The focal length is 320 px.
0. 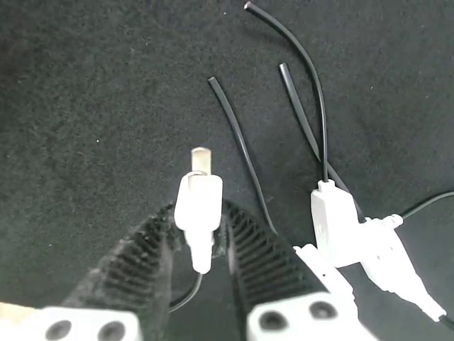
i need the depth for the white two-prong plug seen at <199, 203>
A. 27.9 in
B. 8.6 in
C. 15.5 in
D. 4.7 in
D
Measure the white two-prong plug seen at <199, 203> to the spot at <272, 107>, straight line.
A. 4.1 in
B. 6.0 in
A
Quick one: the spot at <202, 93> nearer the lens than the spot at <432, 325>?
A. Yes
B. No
A
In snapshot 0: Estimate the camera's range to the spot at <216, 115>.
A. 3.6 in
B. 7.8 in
B
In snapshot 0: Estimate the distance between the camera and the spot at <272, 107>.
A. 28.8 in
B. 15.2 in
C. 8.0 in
C
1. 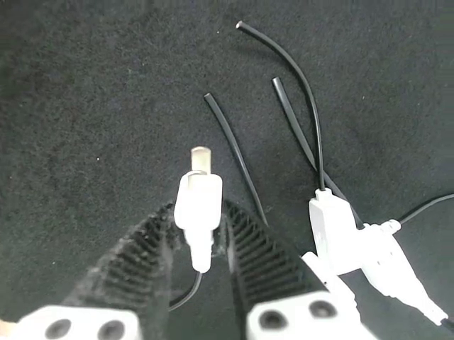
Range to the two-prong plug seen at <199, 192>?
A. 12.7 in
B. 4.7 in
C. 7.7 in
B
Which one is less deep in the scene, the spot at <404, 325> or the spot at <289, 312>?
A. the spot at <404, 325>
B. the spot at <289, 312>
B
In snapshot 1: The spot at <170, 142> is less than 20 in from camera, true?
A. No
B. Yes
B
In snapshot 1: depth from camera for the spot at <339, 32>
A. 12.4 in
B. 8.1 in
B
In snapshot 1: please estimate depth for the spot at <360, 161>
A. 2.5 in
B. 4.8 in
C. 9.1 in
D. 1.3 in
C
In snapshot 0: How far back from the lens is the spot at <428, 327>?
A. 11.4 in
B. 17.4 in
A
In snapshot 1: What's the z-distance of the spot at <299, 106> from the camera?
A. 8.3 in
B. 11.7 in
A
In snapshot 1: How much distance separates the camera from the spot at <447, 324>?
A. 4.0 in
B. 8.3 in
B
